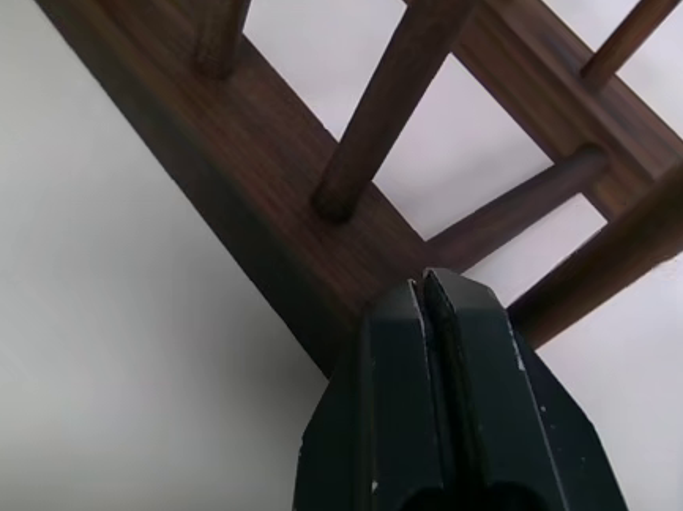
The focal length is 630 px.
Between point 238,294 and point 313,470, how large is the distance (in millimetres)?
66

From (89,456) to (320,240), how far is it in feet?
0.179

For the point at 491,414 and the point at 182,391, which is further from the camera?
the point at 182,391

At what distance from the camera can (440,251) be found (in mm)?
129

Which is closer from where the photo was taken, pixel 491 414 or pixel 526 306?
pixel 491 414

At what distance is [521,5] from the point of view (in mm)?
204

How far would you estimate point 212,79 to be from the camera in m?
0.135

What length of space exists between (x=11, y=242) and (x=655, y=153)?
6.53 inches

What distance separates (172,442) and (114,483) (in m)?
0.011

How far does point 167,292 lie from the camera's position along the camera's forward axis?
0.120m

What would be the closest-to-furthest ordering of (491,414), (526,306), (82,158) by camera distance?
(491,414), (526,306), (82,158)

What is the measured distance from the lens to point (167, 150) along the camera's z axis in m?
0.135

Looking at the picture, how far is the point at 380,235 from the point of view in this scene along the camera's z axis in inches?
4.84

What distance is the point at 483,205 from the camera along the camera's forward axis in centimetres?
15.0

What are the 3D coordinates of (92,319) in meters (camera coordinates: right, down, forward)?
(-0.045, 0.011, 0.113)

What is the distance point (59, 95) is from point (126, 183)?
0.028 metres

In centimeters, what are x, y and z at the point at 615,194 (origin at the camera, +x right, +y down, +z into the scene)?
(7.7, -1.7, 17.2)

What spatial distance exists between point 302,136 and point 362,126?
0.030 m

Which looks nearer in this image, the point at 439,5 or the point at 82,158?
the point at 439,5

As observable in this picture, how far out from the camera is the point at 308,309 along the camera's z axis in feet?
0.393

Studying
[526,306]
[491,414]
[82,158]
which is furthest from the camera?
[82,158]

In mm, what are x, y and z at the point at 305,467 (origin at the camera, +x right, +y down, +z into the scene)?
(-4, 21, 62)

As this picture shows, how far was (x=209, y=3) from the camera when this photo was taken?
12.2 cm
